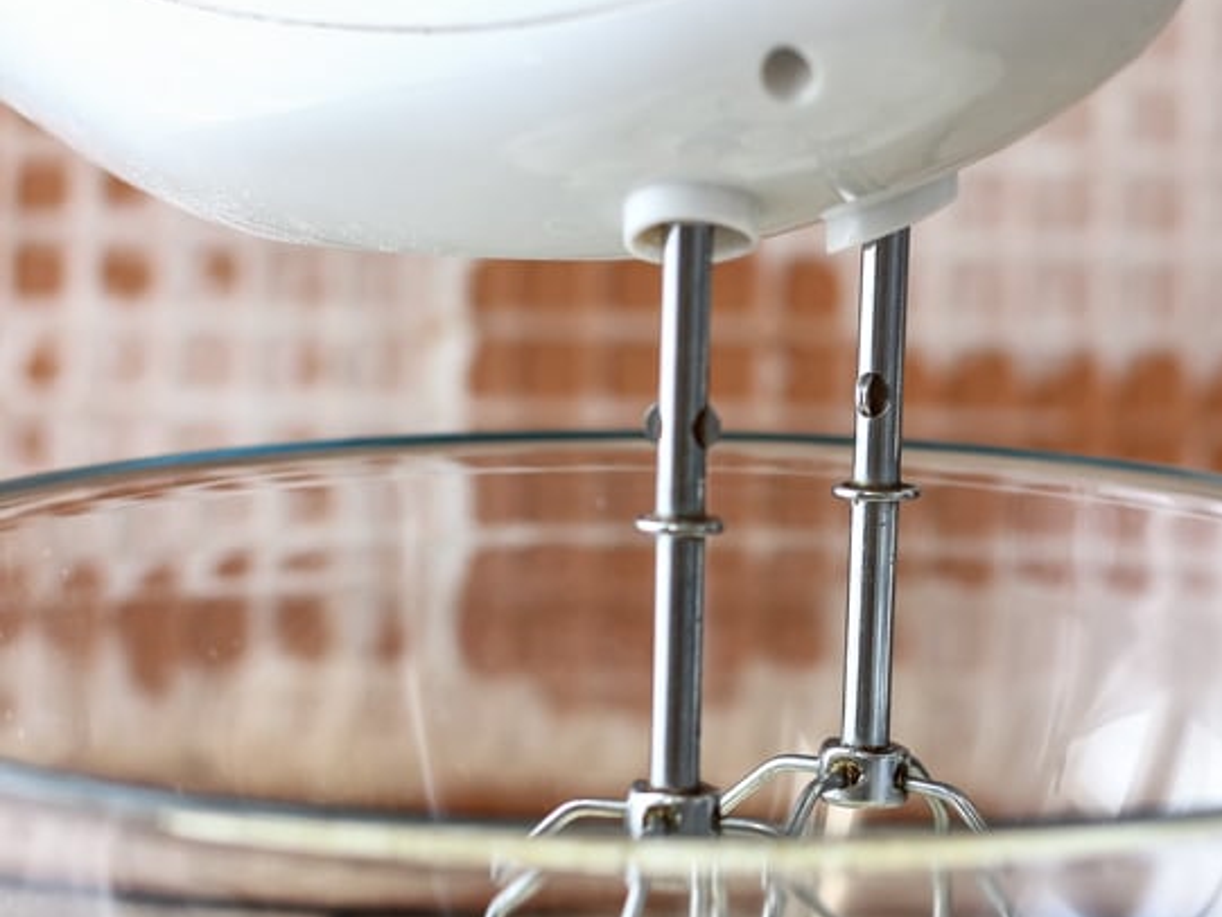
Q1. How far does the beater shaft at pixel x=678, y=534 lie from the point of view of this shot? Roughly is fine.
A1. about 22 inches

